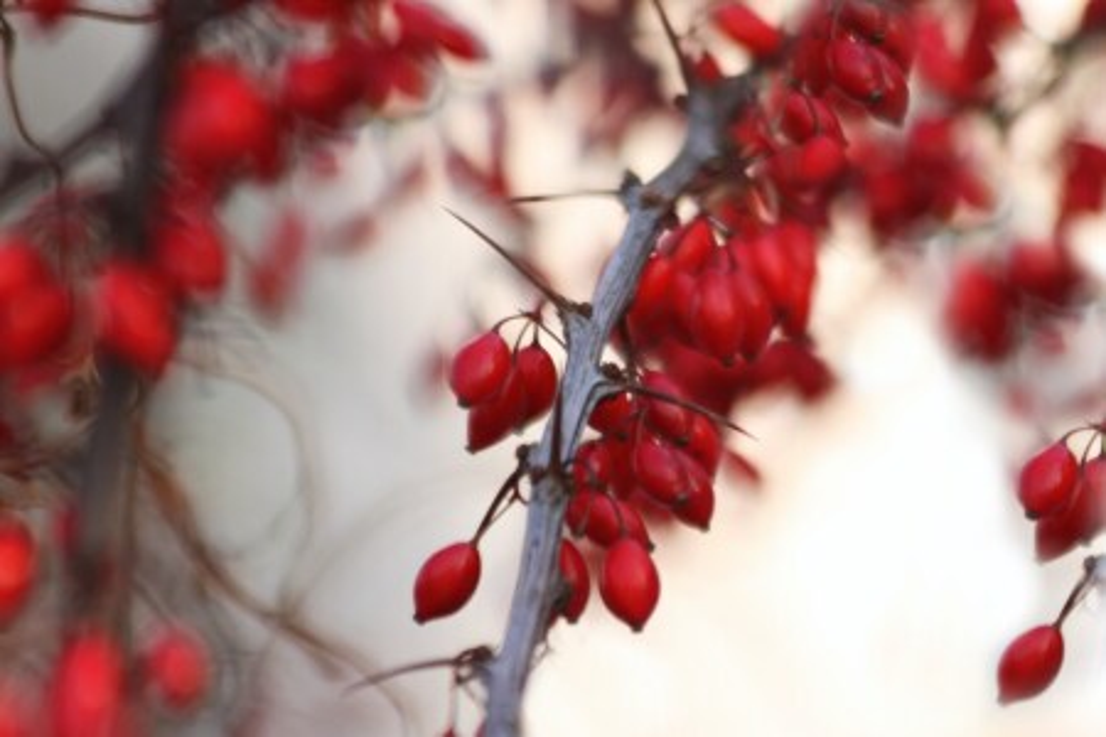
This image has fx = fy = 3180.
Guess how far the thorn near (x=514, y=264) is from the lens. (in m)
That's 0.284 metres.
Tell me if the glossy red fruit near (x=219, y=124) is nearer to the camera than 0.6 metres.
Yes
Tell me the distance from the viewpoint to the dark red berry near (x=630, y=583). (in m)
Looks like 0.302 metres.
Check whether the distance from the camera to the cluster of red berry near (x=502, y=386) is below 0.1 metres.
No
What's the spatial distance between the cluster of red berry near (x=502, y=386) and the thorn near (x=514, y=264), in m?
0.030 metres
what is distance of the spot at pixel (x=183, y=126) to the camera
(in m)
0.306 metres from the camera.
